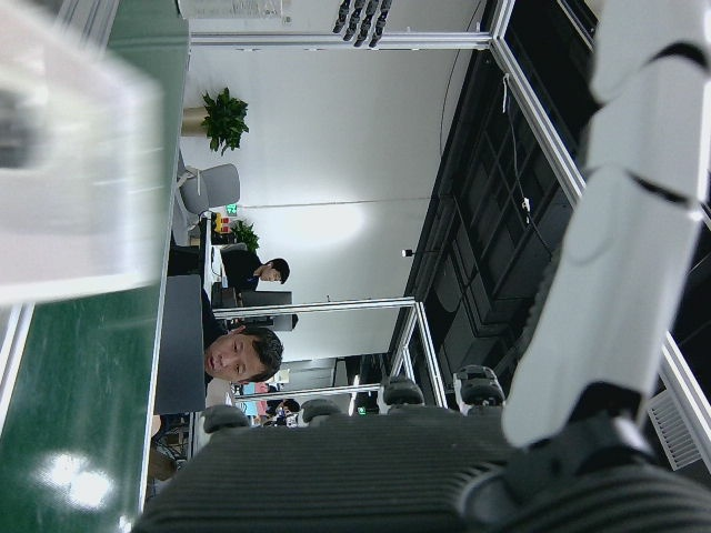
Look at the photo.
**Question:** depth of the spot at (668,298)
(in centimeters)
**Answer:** 7.2 cm

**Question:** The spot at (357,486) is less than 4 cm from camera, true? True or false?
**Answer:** false

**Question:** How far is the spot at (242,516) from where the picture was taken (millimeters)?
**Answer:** 74 mm

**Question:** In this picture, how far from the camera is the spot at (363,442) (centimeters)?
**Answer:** 8.7 cm

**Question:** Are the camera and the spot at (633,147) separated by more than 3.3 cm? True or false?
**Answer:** true

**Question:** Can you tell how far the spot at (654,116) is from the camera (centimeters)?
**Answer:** 7.5 cm

